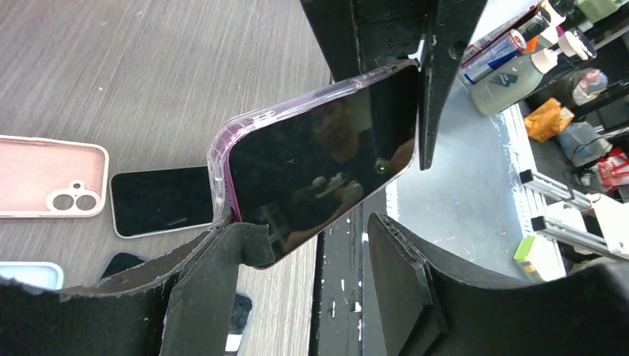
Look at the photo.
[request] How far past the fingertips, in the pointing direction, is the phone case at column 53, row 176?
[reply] 0.116m.
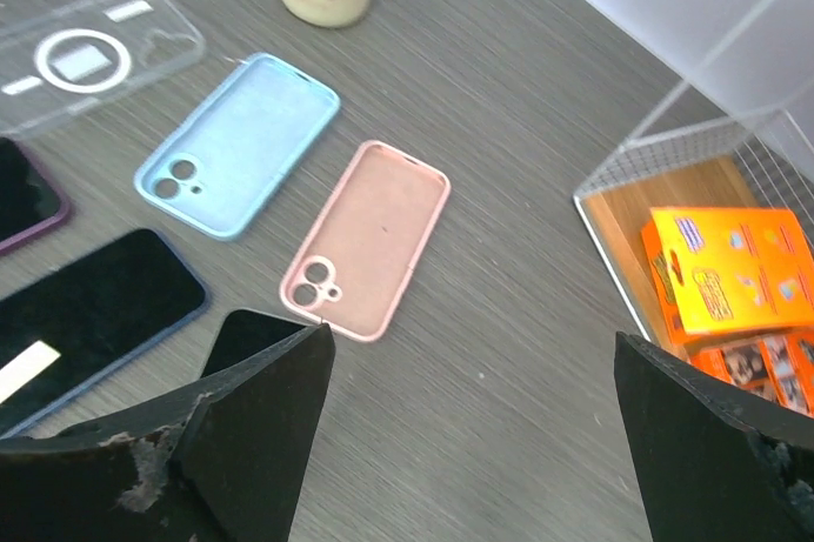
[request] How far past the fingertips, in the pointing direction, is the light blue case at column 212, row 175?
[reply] 0.203m.
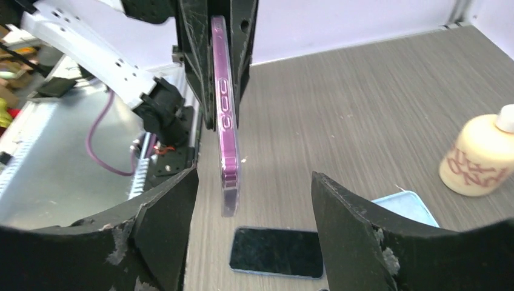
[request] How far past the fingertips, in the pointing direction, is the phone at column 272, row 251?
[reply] 0.051m.
